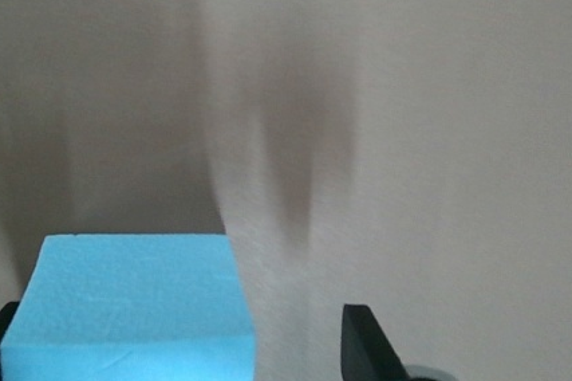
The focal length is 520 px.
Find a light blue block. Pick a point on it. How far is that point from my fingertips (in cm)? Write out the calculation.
Where the fingertips would meet: pixel (188, 333), depth ≈ 16.4 cm
Light blue block: pixel (129, 346), depth ≈ 11.3 cm
Forward = object depth - fingertip depth = 11.3 - 16.4 = -5.1 cm
Right of the fingertips ≈ -1.0 cm
Down from the fingertips ≈ -1.7 cm
Distance = √(forward² + right² + down²) = √((-5.1)² + (-1.0)² + (-1.7)²) = 5.5 cm
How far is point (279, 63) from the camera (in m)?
0.164
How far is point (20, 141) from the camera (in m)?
0.161
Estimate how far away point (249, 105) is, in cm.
16.6
